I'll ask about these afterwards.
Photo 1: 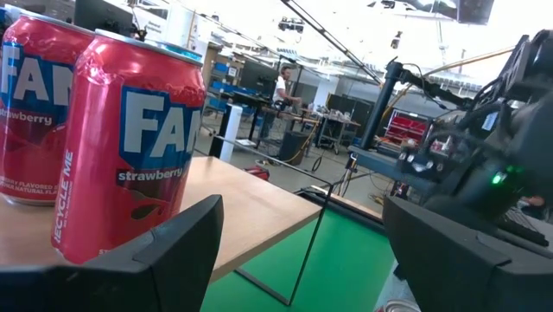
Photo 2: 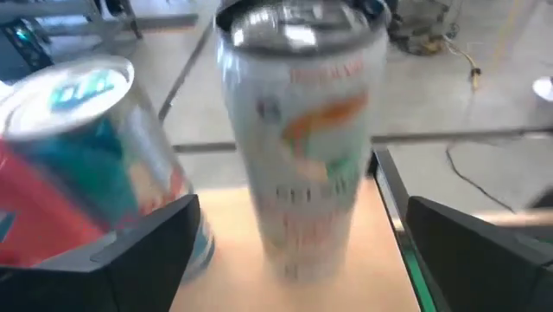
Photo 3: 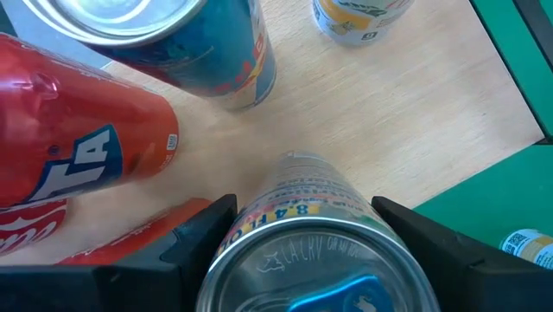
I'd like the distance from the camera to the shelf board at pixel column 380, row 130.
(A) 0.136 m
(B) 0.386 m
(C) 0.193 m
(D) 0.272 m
C
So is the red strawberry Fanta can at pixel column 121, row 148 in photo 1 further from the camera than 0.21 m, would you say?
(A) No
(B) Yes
A
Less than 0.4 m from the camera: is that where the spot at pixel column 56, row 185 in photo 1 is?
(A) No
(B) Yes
B
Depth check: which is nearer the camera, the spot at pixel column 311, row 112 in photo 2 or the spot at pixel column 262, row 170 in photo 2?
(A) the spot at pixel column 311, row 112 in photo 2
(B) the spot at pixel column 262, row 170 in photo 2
A
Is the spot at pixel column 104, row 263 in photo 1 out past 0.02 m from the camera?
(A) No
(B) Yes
B
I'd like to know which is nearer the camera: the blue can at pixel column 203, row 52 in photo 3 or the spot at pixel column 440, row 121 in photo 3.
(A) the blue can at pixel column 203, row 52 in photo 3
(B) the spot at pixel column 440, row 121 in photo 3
A
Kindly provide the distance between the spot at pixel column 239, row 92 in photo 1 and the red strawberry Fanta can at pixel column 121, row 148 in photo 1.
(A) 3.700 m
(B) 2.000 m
A
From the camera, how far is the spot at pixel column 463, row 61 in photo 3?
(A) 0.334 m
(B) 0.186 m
B
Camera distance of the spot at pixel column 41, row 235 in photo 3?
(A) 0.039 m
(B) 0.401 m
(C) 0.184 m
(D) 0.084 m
C
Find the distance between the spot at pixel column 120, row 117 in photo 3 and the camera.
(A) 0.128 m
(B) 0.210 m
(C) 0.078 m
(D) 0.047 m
A
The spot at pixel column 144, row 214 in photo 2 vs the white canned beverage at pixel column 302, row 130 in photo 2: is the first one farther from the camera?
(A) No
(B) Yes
B
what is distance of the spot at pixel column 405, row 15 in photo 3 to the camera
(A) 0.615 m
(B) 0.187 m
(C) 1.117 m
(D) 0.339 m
B
